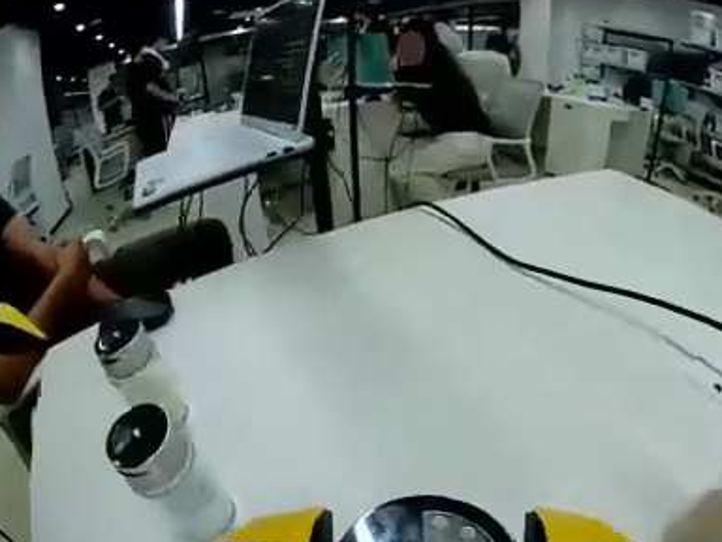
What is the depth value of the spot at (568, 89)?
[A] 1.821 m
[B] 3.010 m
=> [B] 3.010 m
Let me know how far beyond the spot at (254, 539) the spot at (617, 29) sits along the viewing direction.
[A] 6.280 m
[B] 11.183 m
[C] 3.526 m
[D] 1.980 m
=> [C] 3.526 m
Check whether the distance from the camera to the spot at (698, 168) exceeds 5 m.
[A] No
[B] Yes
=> [A] No
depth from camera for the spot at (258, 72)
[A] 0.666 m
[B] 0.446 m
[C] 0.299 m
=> [A] 0.666 m
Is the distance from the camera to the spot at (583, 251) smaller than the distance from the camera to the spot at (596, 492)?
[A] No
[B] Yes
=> [A] No
